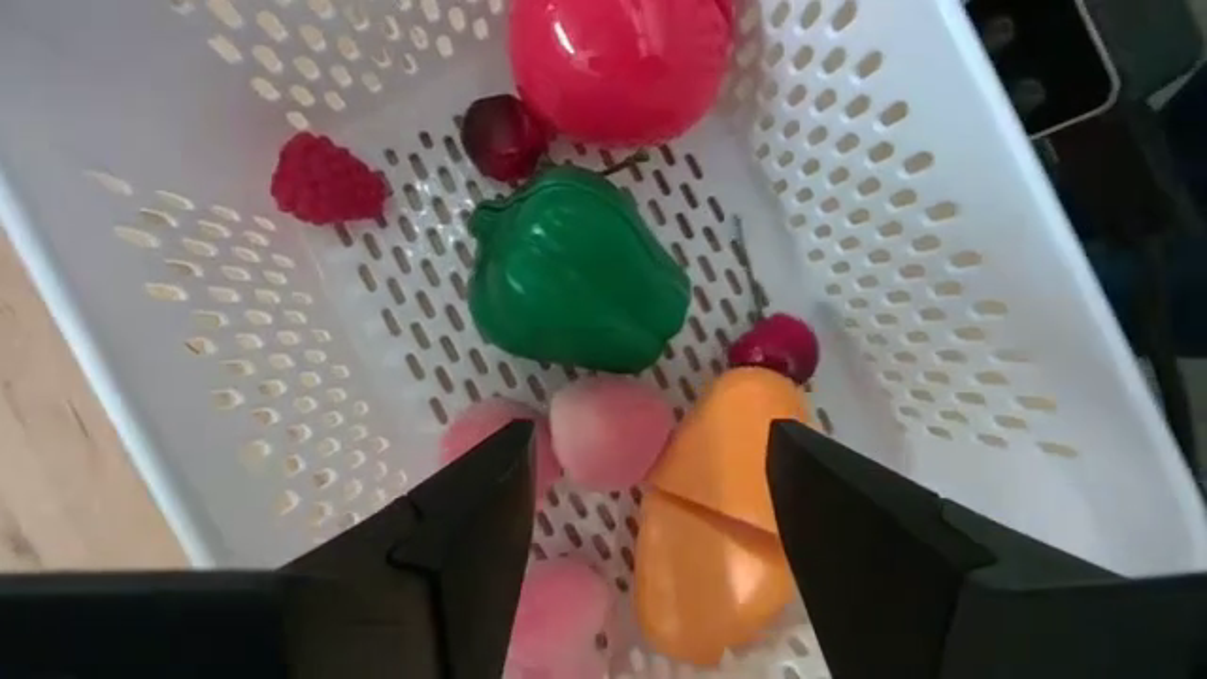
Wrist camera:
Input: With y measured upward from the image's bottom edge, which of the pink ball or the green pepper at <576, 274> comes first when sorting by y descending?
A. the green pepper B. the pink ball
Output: A
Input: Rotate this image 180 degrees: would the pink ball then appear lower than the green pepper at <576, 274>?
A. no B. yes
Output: A
